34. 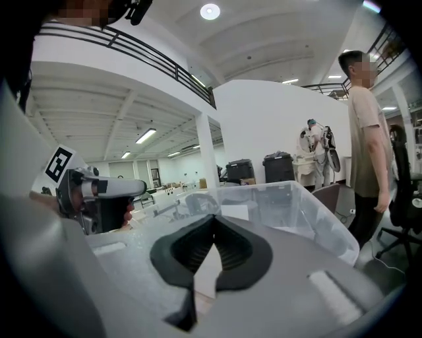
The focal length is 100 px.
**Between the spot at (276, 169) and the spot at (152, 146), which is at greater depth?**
From the camera's viewpoint, the farther of the spot at (276, 169) and the spot at (152, 146) is the spot at (152, 146).

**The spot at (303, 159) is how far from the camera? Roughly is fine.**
The depth of the spot at (303, 159) is 1.9 metres.

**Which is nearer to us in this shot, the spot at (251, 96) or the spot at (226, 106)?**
Between the spot at (251, 96) and the spot at (226, 106), the one more in the foreground is the spot at (251, 96).

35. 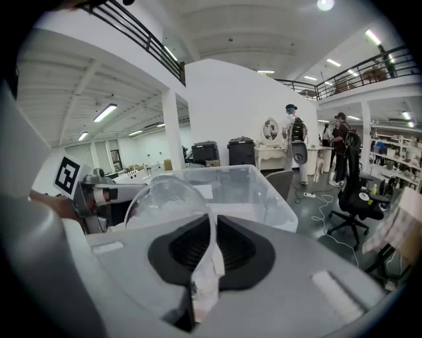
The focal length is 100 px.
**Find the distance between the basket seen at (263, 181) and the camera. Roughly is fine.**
From where the picture was taken, the basket seen at (263, 181) is about 0.3 metres away.

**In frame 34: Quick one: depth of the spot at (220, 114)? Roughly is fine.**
The distance between the lens and the spot at (220, 114) is 2.9 metres.

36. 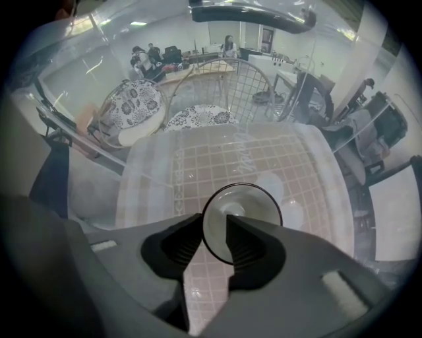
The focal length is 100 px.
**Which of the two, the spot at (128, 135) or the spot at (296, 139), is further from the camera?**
Comparing how far the spot at (128, 135) and the spot at (296, 139) are from the camera, the farther is the spot at (128, 135).

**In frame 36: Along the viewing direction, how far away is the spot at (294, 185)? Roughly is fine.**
The spot at (294, 185) appears at a camera distance of 0.2 metres.

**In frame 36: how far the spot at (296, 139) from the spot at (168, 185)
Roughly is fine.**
The spot at (168, 185) lies at a distance from the spot at (296, 139) of about 0.4 metres.

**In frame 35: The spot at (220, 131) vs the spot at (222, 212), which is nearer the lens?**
Depth-wise, of the spot at (220, 131) and the spot at (222, 212), the nearer is the spot at (222, 212).

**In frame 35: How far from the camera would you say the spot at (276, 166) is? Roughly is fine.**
The camera is separated from the spot at (276, 166) by 2.7 metres.

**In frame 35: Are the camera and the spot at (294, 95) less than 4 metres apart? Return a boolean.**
True

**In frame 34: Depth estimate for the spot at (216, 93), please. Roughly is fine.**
The z-distance from the camera to the spot at (216, 93) is 2.9 metres.

